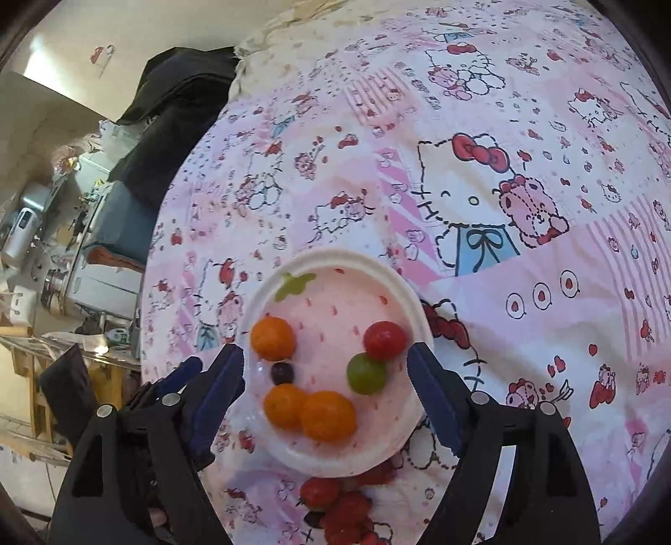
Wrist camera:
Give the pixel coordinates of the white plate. (413, 302)
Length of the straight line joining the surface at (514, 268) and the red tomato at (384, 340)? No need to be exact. ~11 cm.
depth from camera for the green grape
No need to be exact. ~18 cm.
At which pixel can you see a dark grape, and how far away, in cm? (282, 372), 23 cm
